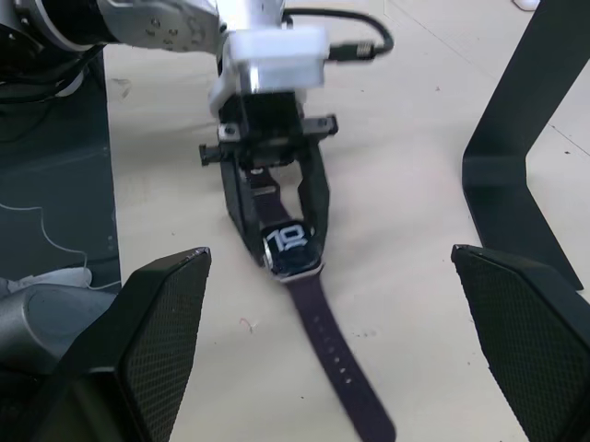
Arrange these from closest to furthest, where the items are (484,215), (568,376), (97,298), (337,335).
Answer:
(568,376) → (337,335) → (484,215) → (97,298)

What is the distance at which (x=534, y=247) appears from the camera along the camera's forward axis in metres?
0.252

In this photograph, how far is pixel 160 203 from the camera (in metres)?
0.281

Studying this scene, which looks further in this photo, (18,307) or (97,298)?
(97,298)

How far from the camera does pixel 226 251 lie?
253mm

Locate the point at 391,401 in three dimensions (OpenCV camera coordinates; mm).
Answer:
(51, 97, 195)

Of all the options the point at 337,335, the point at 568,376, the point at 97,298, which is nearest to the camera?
the point at 568,376

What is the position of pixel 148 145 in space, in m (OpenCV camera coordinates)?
(-0.131, -0.068, 0.323)

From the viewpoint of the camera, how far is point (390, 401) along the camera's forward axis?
0.195 m

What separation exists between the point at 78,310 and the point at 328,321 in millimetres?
261

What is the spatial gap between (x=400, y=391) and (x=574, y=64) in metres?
0.220

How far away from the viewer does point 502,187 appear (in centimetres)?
28.5

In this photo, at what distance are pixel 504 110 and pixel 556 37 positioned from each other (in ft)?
0.176

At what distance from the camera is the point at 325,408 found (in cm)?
19.4

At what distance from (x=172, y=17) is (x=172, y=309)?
0.223 metres

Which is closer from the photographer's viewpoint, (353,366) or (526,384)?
(526,384)

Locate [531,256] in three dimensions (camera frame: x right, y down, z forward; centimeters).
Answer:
(16.1, 2.4, 24.7)

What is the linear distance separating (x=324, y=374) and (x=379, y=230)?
0.353 feet

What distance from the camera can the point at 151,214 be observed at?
0.904 ft

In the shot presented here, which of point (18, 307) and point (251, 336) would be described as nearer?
point (251, 336)

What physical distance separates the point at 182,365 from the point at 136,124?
1.031ft

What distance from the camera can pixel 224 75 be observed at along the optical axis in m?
0.199

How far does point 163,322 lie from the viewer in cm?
6.9
